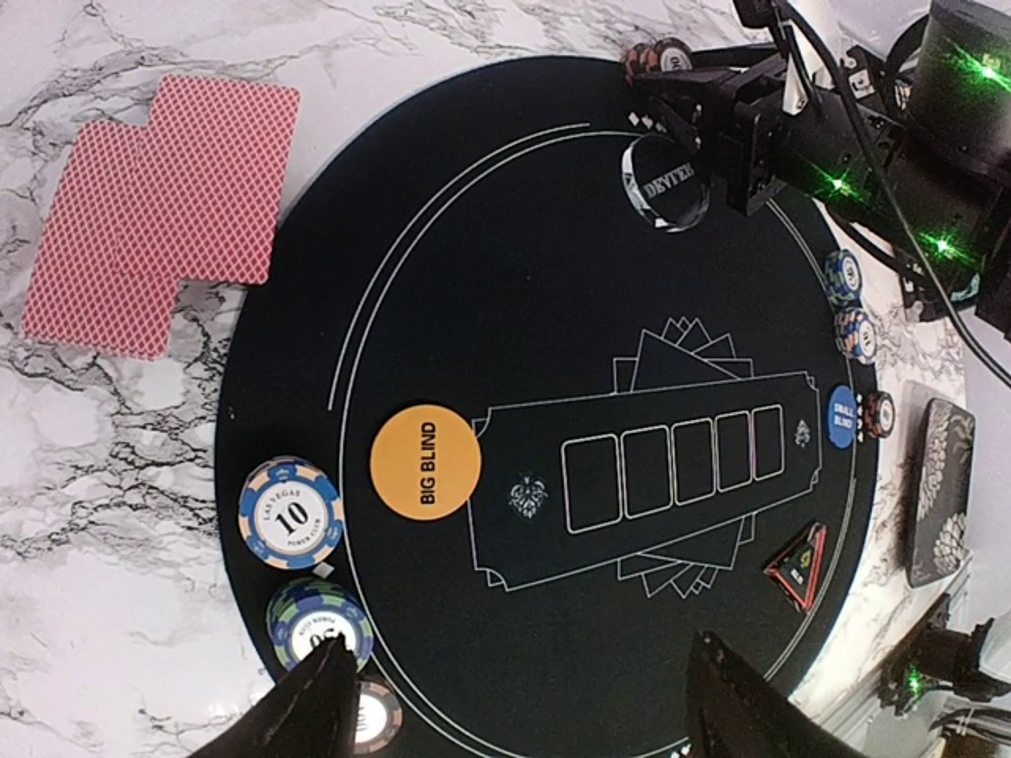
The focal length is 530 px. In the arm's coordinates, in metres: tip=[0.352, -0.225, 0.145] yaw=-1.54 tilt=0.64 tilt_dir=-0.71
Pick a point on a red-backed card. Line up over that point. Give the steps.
Red-backed card: pixel (86, 303)
Going straight down, the gripper lands at: (376, 527)
Offset right in the image ≈ -0.118 m
Offset up in the image ≈ 0.090 m
Image right, in the arm's axes = (cos(yaw), sin(yaw)) = (cos(-1.54), sin(-1.54)) = (0.031, -1.000)
Image up, in the arm's axes = (-sin(yaw), cos(yaw)) = (1.000, 0.031)
Move = offset right * image right + offset up * image up = -0.118 * (0.031, -1.000) + 0.090 * (1.000, 0.031) = (0.086, 0.121) m
Goal = tip + move = (0.352, -0.225) + (0.086, 0.121) = (0.438, -0.104) m
Distance to move = sqrt(0.086^2 + 0.121^2) = 0.148 m
Lined up to begin with (within 0.02 m)? 0.148 >= 0.02, so no
